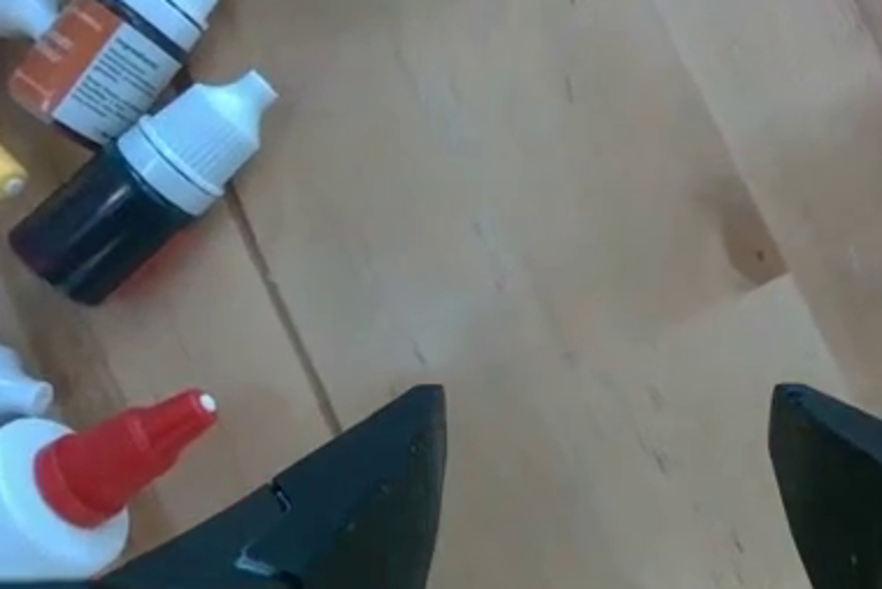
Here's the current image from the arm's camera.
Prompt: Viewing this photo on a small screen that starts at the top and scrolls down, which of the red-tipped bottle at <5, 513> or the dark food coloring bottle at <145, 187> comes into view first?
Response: the dark food coloring bottle

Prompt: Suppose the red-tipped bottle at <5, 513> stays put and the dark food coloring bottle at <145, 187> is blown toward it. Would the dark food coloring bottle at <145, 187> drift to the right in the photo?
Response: no

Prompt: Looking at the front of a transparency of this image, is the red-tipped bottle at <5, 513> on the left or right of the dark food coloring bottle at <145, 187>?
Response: left

